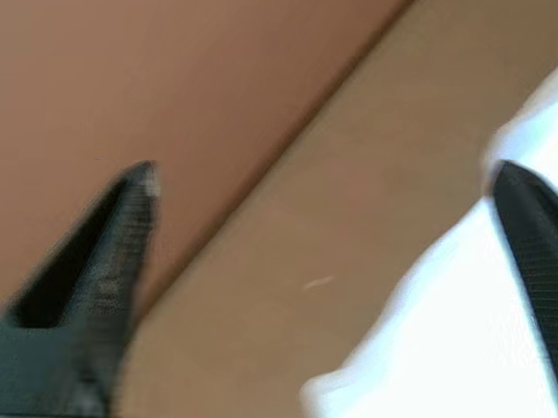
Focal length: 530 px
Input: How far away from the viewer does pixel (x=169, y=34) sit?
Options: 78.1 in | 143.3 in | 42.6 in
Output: 42.6 in
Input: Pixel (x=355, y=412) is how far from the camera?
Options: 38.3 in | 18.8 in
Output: 18.8 in
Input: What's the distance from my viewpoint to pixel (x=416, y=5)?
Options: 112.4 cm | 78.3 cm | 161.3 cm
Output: 161.3 cm
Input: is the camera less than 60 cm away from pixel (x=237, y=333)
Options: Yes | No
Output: No
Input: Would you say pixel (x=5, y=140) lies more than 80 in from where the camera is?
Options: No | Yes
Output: No
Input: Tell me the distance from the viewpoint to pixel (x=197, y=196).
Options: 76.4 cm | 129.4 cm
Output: 129.4 cm
